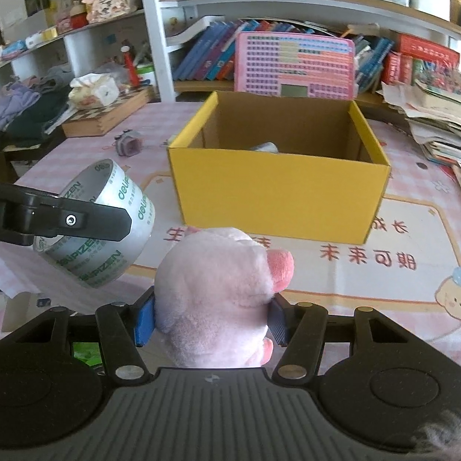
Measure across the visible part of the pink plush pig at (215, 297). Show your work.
Real size ≈ 5.1 cm
Edge pixels: (154, 296), (271, 299)
Size in the image = √((271 − 154)² + (299 − 296)²) = 117 px
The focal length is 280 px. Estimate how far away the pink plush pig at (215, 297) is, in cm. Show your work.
Depth = focal length × real size ÷ size in the image = 280 × 5.1 ÷ 117 = 12.2 cm
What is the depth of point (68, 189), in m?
0.195
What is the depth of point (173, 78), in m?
0.799
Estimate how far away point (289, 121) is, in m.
0.437
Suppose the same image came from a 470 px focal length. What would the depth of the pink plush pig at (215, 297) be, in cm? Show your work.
Depth = focal length × real size ÷ size in the image = 470 × 5.1 ÷ 117 = 20.5 cm
